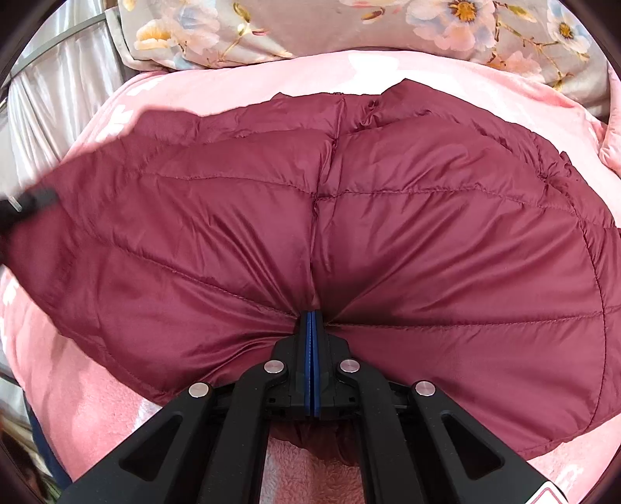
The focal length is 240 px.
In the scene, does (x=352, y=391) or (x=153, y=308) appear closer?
(x=352, y=391)

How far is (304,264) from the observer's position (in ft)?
0.39

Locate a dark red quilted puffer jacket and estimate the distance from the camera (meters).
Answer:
[349, 216], 0.117 meters

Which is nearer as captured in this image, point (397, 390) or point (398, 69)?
point (397, 390)

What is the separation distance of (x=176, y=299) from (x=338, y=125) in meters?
0.16

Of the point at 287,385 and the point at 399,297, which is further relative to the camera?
the point at 399,297

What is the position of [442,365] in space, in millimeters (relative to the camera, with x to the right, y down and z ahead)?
(53, 43, 80)

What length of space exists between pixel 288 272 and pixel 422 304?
6.4 cm

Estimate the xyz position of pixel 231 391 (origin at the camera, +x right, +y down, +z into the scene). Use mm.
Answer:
(-27, 45, 70)

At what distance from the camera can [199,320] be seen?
103 mm

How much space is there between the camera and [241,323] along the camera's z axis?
10.7 cm

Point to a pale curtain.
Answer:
(51, 101)

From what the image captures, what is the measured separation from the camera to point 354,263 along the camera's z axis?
4.43 inches

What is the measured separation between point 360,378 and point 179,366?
8.4 cm

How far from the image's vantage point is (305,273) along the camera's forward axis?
0.12 m

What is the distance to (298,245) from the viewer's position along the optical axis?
118 millimetres

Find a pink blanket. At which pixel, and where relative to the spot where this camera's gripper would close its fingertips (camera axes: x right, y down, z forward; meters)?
[217,89], offset (-0.193, -0.383, 0.241)

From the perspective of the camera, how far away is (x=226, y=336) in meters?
0.10

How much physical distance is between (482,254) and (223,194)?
13.6 cm

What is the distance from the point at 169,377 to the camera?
0.308ft
